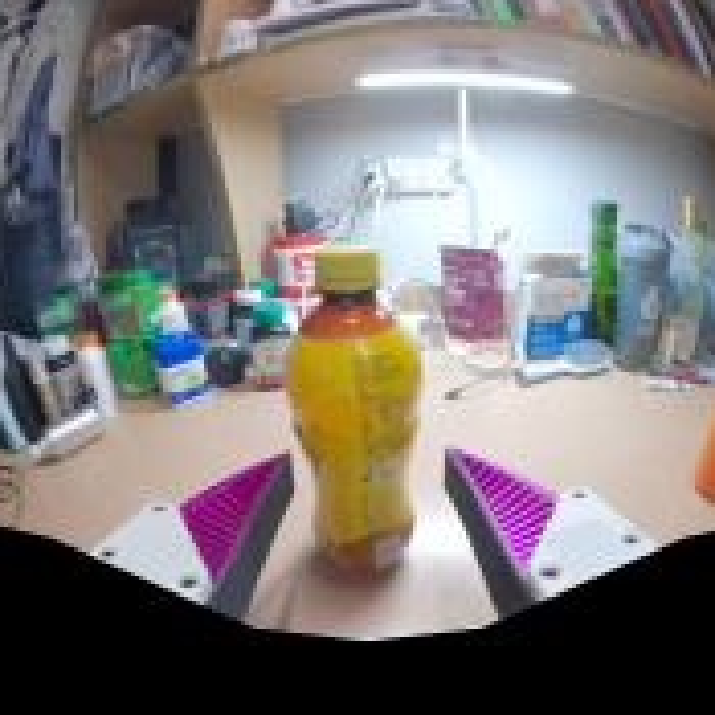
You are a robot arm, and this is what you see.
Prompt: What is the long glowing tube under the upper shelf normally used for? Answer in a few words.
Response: Lighting up the desk

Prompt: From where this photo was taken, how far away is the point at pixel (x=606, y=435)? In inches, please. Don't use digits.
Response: Thirteen inches

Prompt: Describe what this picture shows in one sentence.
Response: A bottle with a yellow label and cap stands on a desk between two gripper fingers, with many bottles, boxes and other items lined up along the back under a lit shelf.

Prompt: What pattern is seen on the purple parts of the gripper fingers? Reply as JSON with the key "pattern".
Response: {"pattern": "striped ridges"}

